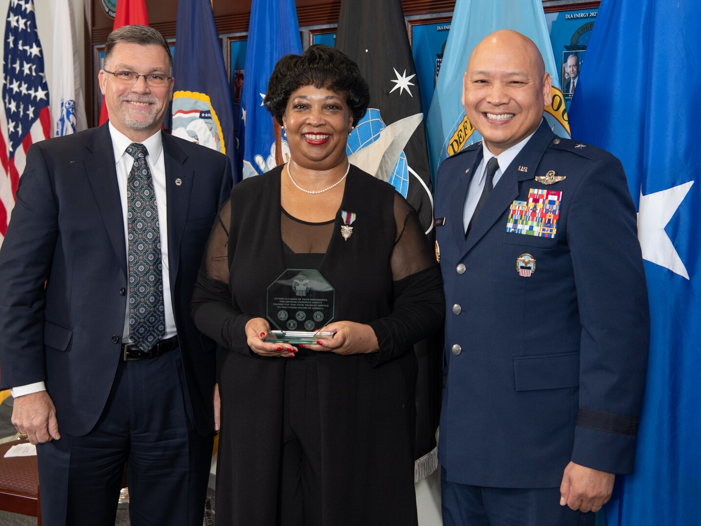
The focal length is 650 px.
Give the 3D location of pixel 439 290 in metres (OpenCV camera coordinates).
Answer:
(0.25, 0.08, 1.83)

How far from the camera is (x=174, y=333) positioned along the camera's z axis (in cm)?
199

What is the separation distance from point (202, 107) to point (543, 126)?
2.10m

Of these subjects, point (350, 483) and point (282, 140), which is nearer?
point (350, 483)

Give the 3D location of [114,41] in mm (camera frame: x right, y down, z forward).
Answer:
(-749, -703, 2056)

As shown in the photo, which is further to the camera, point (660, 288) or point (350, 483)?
point (660, 288)

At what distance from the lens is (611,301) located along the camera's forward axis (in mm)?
1486

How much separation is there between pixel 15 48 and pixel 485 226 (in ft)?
11.5

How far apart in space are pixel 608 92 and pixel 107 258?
172cm

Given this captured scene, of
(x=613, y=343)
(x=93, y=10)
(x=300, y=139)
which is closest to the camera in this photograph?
(x=613, y=343)

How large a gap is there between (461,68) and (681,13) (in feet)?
2.72

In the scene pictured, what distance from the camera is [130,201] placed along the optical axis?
77.1 inches

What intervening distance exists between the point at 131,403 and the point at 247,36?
235cm

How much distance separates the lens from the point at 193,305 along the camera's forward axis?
1.91 m

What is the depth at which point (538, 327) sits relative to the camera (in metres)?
1.58

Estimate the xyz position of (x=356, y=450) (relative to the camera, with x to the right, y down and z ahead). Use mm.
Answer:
(16, 499, 1726)

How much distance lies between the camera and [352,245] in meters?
1.78

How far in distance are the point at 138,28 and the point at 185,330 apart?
38.1 inches

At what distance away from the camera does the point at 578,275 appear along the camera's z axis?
1518mm

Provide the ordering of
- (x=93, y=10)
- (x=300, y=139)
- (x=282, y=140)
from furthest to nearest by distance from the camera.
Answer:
(x=93, y=10), (x=282, y=140), (x=300, y=139)

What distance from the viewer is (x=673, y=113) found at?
6.73ft

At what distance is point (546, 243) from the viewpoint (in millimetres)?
1557

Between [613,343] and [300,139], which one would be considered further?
[300,139]
